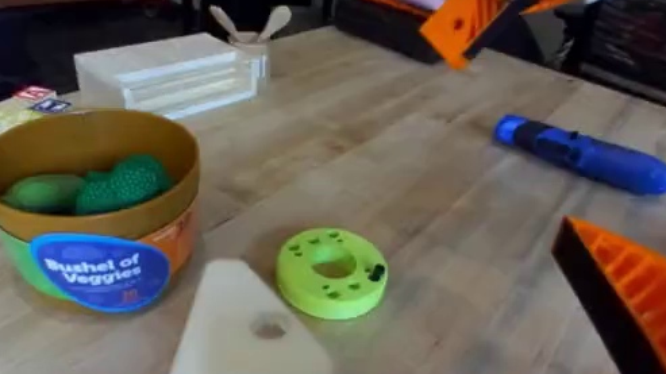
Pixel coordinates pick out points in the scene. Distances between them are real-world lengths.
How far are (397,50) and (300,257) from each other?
616mm

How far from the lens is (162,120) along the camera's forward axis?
38.2 centimetres

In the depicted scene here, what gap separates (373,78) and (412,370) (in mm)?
540

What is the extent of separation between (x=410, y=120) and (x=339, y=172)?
18.0 centimetres

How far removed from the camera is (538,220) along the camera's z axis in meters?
0.508

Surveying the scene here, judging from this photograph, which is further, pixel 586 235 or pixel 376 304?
pixel 376 304

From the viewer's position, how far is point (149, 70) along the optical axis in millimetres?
582

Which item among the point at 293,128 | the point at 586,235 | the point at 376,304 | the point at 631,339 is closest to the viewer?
the point at 631,339

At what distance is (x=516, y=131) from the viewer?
623 mm

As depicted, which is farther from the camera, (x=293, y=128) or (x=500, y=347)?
(x=293, y=128)

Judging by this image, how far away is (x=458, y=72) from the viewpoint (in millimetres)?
859

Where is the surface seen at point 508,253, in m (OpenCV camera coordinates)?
(0.164, 0.062, 0.457)

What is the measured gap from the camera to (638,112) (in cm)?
80.0

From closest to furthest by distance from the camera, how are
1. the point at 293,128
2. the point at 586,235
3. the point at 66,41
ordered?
the point at 586,235 → the point at 293,128 → the point at 66,41

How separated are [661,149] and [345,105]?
0.448 metres

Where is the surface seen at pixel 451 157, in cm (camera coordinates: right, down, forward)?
(14.5, -3.6, 60.1)

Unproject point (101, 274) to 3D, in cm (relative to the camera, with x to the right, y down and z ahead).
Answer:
(-14.5, 5.5, 30.7)

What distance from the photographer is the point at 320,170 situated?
0.539 meters

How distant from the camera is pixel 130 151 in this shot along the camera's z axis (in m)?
0.400

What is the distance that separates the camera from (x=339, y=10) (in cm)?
96.3

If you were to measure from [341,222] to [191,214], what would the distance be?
16.5 cm

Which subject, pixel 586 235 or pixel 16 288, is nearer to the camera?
pixel 586 235

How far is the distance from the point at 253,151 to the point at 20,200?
26.7 cm
